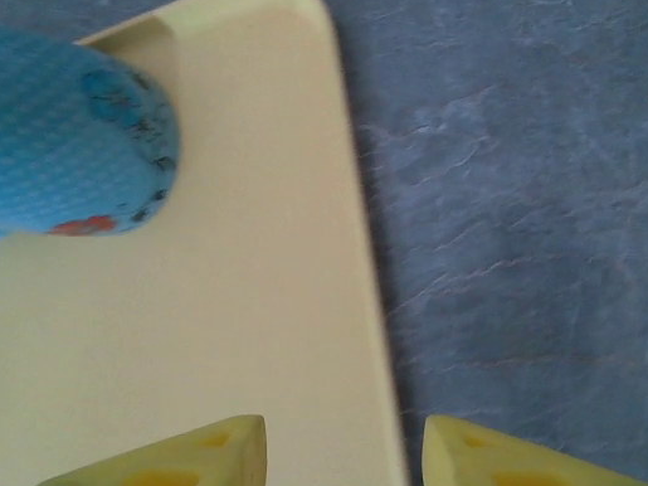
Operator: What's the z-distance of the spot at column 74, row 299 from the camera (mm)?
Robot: 255 mm.
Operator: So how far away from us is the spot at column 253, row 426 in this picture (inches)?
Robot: 3.3 in.
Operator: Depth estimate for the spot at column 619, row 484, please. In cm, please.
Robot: 6.3 cm.
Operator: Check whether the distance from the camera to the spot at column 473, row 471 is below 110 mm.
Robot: Yes.
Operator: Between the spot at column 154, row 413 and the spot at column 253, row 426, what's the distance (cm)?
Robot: 17.5 cm.
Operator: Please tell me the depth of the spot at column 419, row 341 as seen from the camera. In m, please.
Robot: 0.189 m.
